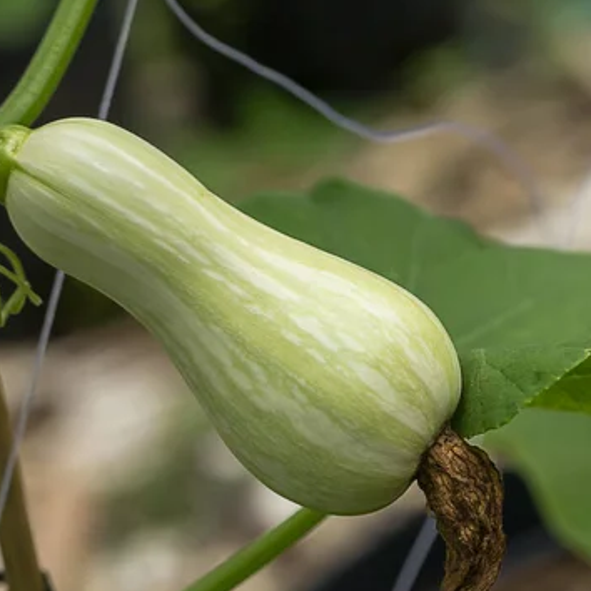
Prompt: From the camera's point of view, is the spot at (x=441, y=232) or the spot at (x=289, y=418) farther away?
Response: That would be the spot at (x=441, y=232).

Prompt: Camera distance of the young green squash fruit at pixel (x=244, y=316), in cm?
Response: Roughly 41.9 cm from the viewpoint.

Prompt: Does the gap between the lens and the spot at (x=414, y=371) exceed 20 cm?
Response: Yes

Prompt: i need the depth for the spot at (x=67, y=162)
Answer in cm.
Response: 41.6 cm or so.

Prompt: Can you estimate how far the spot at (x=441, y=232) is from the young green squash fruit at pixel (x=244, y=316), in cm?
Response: The distance is about 18.0 cm.

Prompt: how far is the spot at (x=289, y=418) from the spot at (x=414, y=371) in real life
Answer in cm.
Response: Roughly 2.9 cm.

